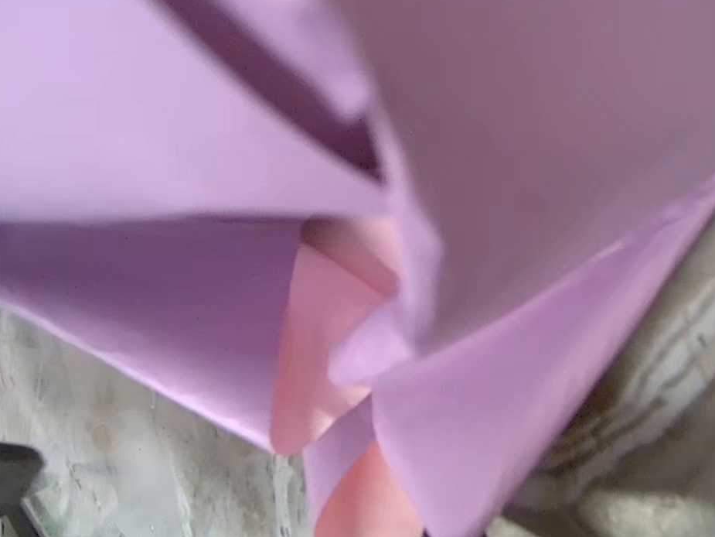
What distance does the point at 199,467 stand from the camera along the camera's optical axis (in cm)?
21.8

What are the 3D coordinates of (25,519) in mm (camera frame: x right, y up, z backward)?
(-242, -175, -454)

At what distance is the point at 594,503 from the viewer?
9.0 centimetres

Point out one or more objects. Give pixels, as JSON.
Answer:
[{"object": "paper", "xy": [204, 66]}]

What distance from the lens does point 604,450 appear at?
8.7 cm

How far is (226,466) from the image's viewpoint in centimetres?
20.1

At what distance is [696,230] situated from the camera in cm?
7.1

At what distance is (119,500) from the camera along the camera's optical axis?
0.294 m

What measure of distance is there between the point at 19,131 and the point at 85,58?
1.5cm

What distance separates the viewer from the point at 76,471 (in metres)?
0.351

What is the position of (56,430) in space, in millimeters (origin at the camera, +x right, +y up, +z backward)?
(-187, -97, -383)

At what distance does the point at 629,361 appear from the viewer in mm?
83
